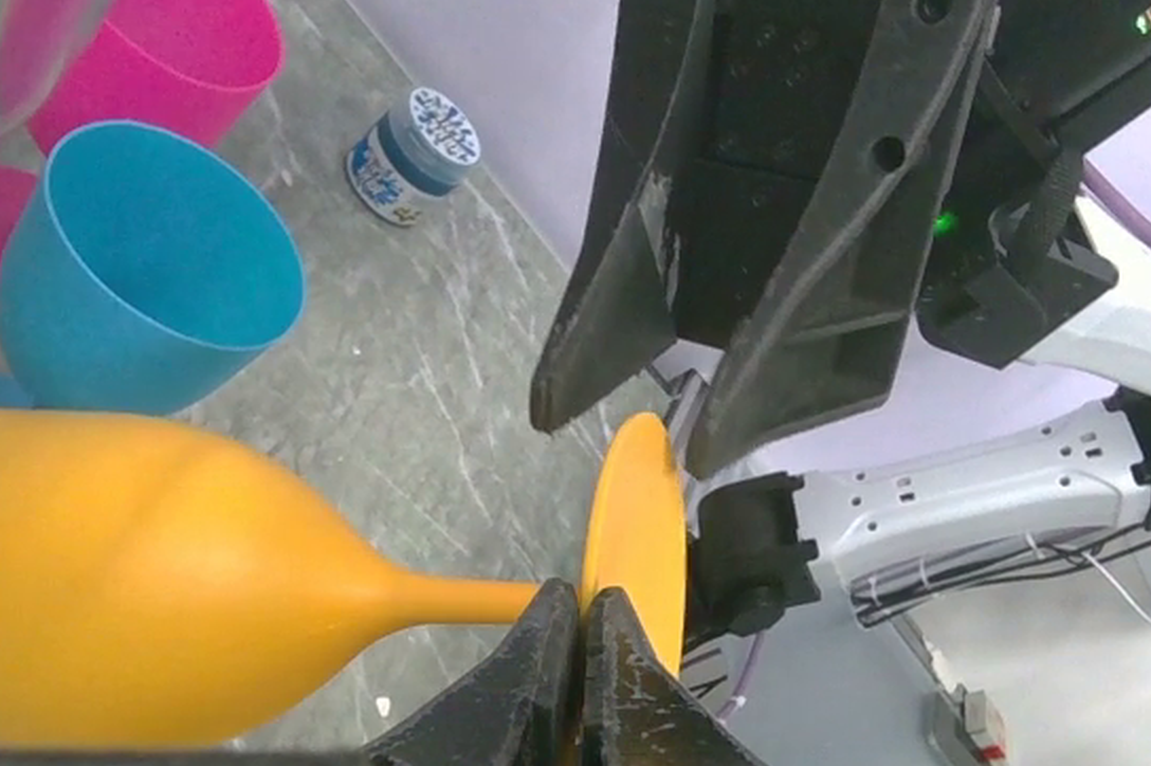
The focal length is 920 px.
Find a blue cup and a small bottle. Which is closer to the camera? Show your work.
Blue cup: pixel (151, 269), depth: about 34.0 cm
Small bottle: pixel (413, 157), depth: about 58.2 cm
Compare the depths: 34.0 < 58.2
Answer: blue cup
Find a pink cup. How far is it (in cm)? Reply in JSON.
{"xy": [208, 32], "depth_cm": 37.5}
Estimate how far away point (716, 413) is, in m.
0.181
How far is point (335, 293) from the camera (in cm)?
56.1
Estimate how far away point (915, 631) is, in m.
1.025
